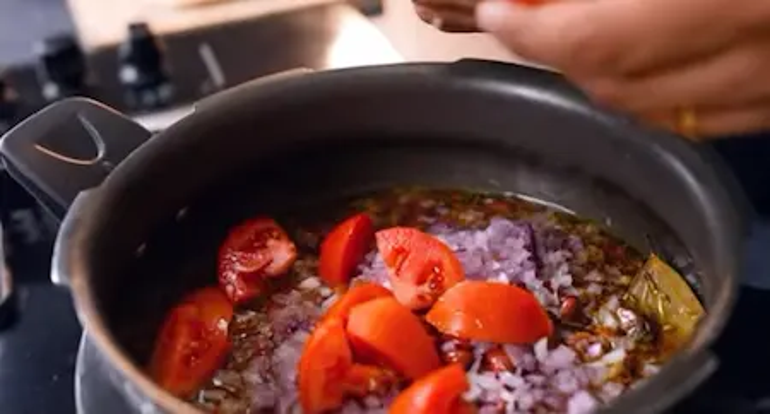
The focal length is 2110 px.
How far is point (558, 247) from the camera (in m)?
0.985
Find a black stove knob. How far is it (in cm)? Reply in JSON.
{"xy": [142, 69], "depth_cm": 118.2}
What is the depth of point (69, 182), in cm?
94.7
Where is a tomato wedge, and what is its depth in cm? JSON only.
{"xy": [490, 313], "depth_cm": 91.7}
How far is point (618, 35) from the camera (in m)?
0.818
